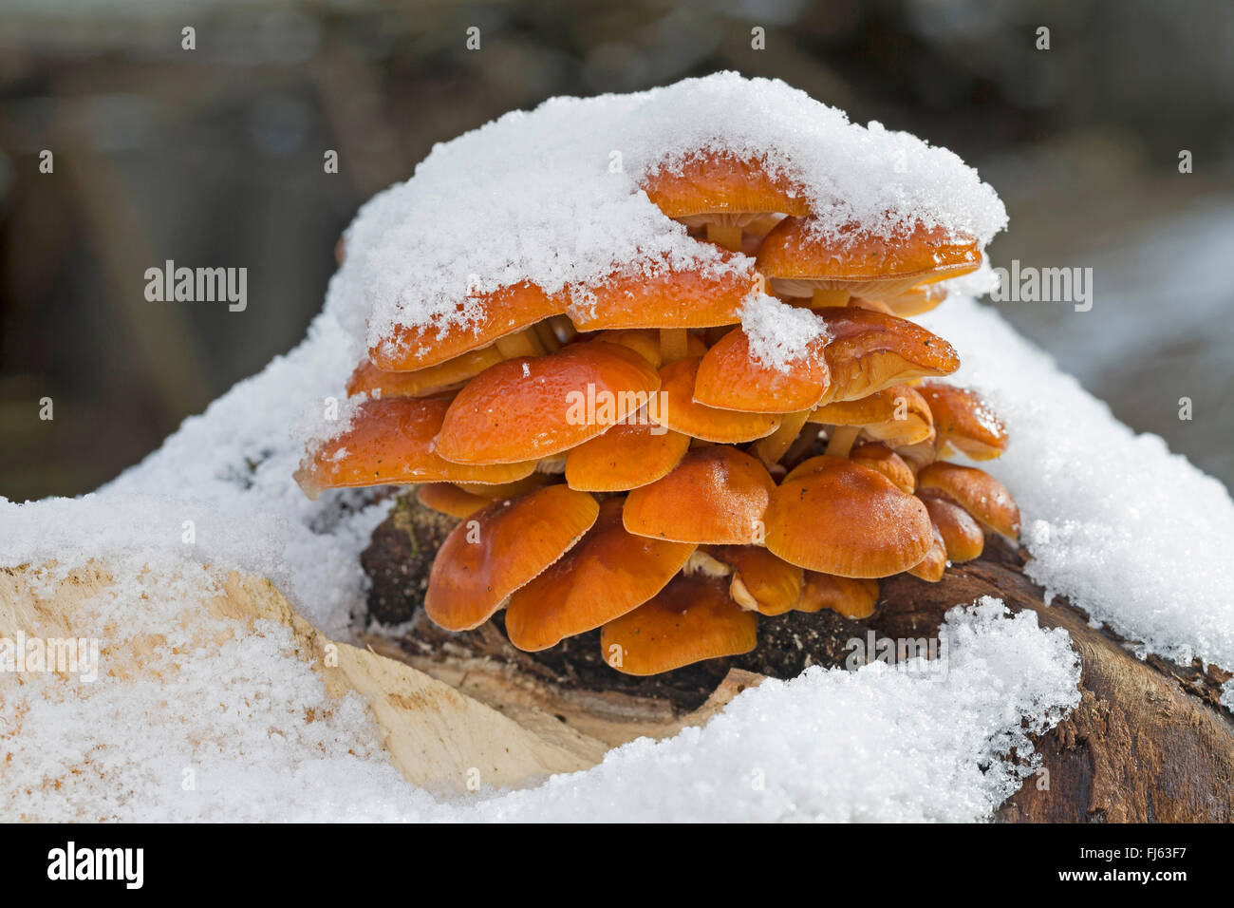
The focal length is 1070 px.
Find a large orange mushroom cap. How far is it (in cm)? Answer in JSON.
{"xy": [393, 450], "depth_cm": 20.0}
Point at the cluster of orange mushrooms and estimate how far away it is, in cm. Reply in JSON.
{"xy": [687, 434], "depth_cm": 19.5}
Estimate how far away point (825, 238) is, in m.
0.185
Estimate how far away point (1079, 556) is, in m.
0.212
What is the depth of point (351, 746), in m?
0.198
